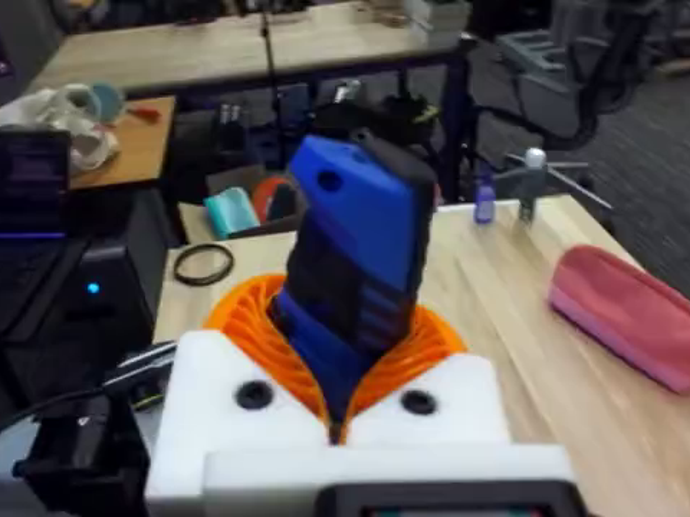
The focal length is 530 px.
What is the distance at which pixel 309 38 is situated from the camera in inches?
88.98

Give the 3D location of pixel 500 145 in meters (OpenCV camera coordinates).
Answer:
(0.823, -0.599, 2.821)

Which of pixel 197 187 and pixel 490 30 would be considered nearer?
pixel 197 187

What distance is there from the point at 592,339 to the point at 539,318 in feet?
0.25

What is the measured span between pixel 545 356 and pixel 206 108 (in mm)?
2300

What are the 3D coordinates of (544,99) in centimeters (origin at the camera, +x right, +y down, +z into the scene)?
(74.6, -59.8, 200.7)

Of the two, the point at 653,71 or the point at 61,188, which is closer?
the point at 61,188

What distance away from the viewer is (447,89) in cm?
224.1

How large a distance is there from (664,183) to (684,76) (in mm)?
1465

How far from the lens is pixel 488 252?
0.92m

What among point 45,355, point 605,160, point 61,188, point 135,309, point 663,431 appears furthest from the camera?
point 605,160

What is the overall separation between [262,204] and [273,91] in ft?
3.54

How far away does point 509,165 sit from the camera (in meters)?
2.62

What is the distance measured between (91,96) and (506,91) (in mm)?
2753

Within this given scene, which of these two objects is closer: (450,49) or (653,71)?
(450,49)

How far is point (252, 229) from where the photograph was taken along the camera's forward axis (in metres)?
1.02

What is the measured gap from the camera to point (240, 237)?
3.327 feet

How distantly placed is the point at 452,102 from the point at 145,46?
4.333ft

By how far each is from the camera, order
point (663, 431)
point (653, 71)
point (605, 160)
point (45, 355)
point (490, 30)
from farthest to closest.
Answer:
point (490, 30)
point (653, 71)
point (605, 160)
point (45, 355)
point (663, 431)

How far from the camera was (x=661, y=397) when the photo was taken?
0.68m

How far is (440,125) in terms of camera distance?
2.70 meters

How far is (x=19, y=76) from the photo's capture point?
7.600ft

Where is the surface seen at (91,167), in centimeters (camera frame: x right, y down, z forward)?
(-64.6, -23.3, 130.4)
